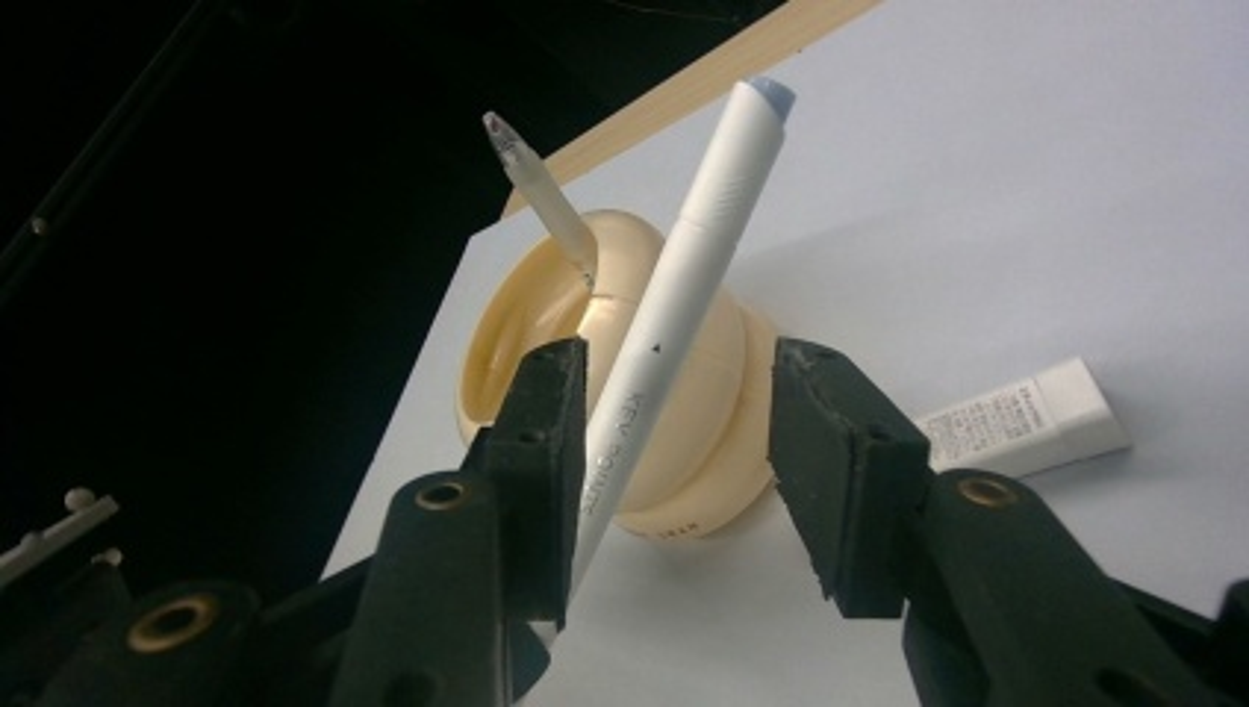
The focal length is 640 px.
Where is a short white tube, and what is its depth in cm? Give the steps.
Pixel: (1023, 422)
Opposite edges: (1005, 387), (1037, 469)
Span in pixels = √((1037 − 1005)² + (469 − 387)²) = 88 px
Real span ≈ 2.2 cm
Depth = focal length × real span / span in pixels = 640 × 2.2 / 88 = 16.0 cm
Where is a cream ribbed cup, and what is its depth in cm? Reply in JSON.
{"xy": [708, 428], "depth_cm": 20.8}
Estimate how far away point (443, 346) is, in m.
0.566
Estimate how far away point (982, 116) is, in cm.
24.2
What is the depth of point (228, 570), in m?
1.038
